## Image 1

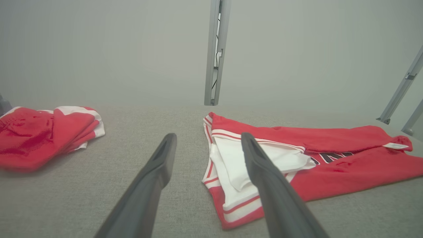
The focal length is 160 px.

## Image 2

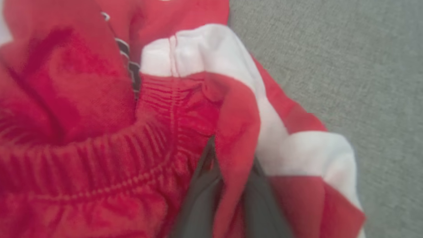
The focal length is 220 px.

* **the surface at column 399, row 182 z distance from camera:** 8.6 centimeters
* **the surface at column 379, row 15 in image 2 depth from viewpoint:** 12.3 centimeters
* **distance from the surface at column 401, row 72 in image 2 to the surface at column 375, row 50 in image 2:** 1.8 centimeters
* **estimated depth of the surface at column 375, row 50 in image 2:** 11.3 centimeters
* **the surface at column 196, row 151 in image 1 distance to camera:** 27.8 centimeters
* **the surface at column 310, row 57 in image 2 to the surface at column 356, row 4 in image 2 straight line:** 5.4 centimeters
